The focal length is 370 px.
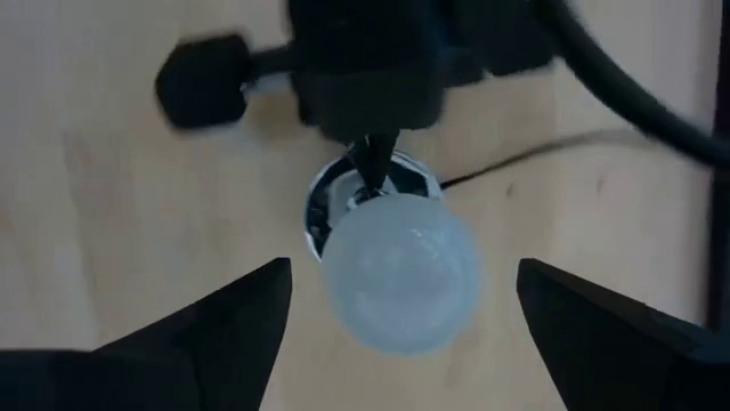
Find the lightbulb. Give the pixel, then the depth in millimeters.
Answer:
(400, 272), 125 millimeters

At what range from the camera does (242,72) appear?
0.544 feet

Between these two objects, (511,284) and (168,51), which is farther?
(511,284)

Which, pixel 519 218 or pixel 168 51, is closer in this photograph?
pixel 168 51

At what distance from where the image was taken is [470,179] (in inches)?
10.64

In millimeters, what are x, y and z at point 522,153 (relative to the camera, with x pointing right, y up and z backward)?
(114, 39, -270)

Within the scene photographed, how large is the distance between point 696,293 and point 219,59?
1.249 ft

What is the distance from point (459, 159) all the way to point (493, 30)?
122mm

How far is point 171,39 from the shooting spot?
244 mm

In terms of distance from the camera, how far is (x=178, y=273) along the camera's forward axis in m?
0.264

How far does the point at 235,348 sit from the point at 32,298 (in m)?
0.284

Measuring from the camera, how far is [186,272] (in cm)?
26.5

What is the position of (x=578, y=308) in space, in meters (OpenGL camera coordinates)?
(0.045, -0.022, -0.079)

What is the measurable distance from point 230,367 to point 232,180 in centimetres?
20.5

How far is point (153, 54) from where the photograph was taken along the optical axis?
24.5 centimetres

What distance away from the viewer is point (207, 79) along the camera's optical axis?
0.524ft

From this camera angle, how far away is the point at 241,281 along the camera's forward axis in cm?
8.8
